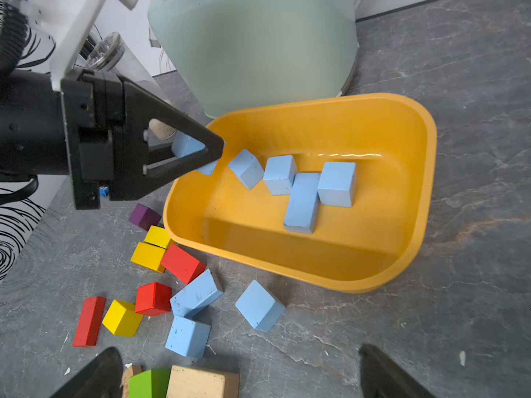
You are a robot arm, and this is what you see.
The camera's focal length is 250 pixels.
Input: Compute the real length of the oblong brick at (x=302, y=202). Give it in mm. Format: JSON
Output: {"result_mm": 63}
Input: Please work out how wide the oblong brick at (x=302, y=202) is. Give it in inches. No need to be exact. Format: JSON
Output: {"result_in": 1}
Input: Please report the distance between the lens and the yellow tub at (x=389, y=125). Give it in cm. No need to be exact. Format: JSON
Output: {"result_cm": 22}
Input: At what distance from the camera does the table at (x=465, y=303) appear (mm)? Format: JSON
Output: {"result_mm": 180}
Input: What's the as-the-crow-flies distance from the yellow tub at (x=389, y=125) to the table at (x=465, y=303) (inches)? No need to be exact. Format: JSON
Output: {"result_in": 6}
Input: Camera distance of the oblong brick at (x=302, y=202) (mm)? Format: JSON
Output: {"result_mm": 255}
